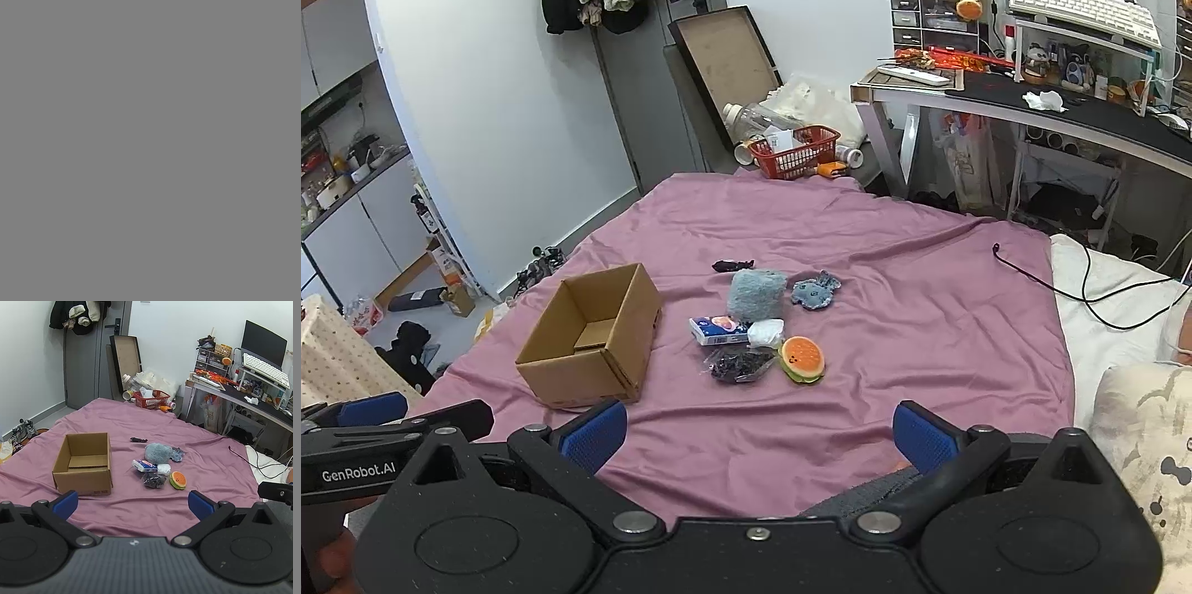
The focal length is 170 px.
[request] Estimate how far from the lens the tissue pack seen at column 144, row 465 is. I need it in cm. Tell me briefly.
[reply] 50.6 centimeters or so.
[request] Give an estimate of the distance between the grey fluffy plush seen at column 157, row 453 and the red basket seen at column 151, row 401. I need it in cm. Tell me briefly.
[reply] Close to 51.0 centimeters.
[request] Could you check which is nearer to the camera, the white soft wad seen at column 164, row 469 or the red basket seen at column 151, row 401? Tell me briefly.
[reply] the white soft wad
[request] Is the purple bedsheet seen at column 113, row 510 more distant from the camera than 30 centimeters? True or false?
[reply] True.
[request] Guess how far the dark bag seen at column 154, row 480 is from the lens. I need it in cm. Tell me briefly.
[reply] Approximately 49.0 centimeters.
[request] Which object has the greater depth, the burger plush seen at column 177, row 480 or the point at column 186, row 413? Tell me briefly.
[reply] Farther: the point at column 186, row 413
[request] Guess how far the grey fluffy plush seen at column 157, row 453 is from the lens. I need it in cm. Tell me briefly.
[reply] Maybe 53.5 centimeters.
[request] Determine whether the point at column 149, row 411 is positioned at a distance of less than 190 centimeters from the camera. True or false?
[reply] True.
